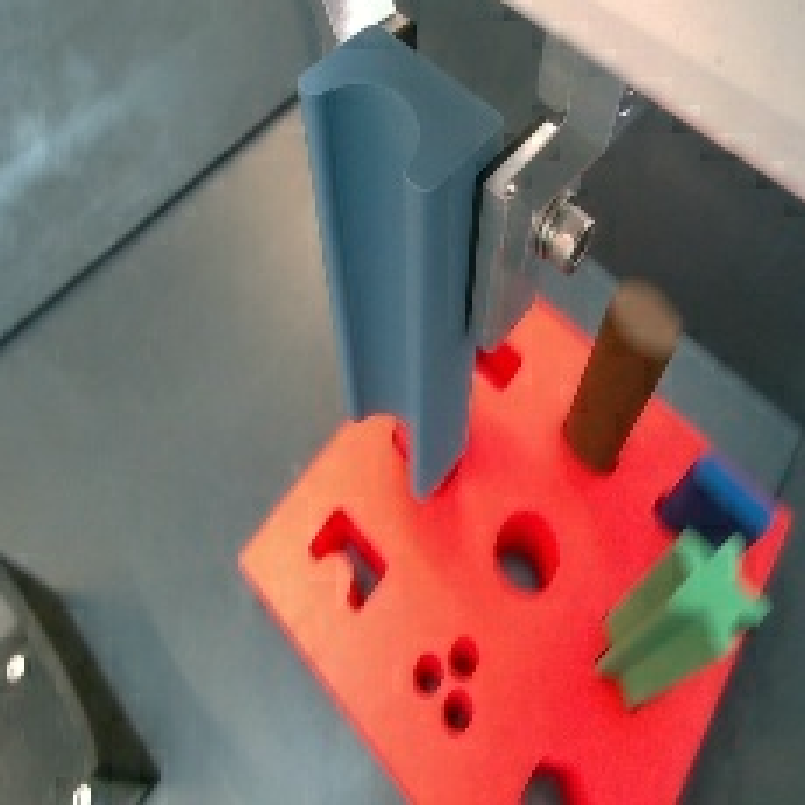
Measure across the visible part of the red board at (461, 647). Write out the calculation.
Real size ≈ 19.0 cm
Opposite edges: (358, 725), (653, 506)
Size in the image = √((653 − 358)² + (725 − 506)²) = 367 px
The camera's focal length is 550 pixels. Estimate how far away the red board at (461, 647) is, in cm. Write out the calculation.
Distance = focal length × real size / size in the image = 550 × 19.0 / 367 = 28.5 cm
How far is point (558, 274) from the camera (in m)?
0.454
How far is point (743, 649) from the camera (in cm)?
31.8
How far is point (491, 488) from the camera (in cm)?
32.7
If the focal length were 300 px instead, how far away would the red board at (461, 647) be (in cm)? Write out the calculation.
Distance = focal length × real size / size in the image = 300 × 19.0 / 367 = 15.5 cm
